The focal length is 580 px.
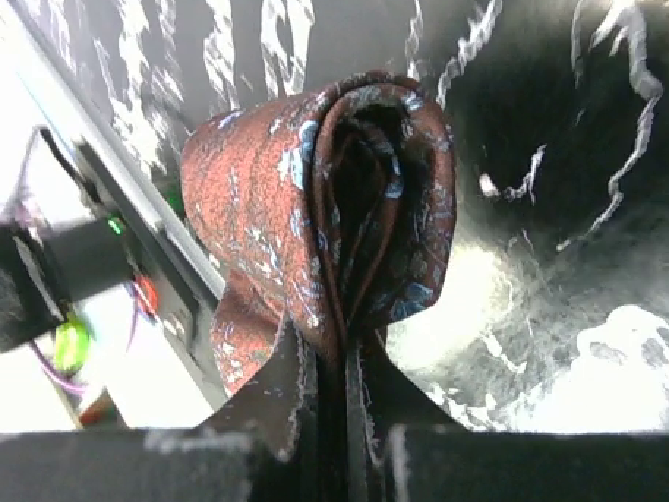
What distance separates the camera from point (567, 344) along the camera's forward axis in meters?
0.17

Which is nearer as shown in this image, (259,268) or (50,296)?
(259,268)

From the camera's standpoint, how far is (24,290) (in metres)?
0.39

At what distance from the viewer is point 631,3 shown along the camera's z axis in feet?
0.39

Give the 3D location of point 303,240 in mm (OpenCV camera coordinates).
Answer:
(-6, -2, 104)

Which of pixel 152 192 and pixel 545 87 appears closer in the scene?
pixel 545 87

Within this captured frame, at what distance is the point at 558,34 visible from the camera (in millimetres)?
135

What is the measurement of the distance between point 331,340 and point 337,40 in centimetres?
12.5

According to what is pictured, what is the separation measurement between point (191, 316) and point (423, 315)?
24.8cm

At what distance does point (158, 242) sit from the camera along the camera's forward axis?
16.94 inches

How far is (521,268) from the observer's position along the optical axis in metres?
0.17

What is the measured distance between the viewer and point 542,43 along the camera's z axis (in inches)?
5.45

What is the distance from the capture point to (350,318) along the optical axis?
0.12m

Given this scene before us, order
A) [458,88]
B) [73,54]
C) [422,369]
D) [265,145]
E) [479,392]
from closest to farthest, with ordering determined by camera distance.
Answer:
1. [265,145]
2. [458,88]
3. [479,392]
4. [422,369]
5. [73,54]

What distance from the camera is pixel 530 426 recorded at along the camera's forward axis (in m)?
0.19

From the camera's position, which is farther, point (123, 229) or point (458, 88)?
point (123, 229)

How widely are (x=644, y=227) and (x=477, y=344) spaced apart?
7.7cm

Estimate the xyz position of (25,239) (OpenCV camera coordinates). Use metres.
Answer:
(-0.213, -0.008, 0.395)

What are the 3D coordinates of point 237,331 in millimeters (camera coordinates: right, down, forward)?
(-27, 23, 162)

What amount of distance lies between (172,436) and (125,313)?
24.17 inches

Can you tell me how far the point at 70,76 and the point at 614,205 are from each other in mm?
439

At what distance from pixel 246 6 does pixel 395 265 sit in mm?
158

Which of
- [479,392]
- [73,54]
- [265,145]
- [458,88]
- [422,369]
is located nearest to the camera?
[265,145]
